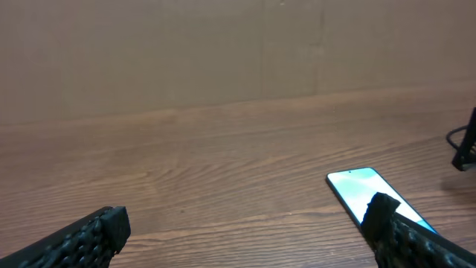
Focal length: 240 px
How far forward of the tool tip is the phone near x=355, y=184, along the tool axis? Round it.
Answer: 0.20m.
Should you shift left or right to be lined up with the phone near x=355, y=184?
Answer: Right.
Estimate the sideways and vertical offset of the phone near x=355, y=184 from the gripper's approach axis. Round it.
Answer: 0.16m to the right and 0.14m down.
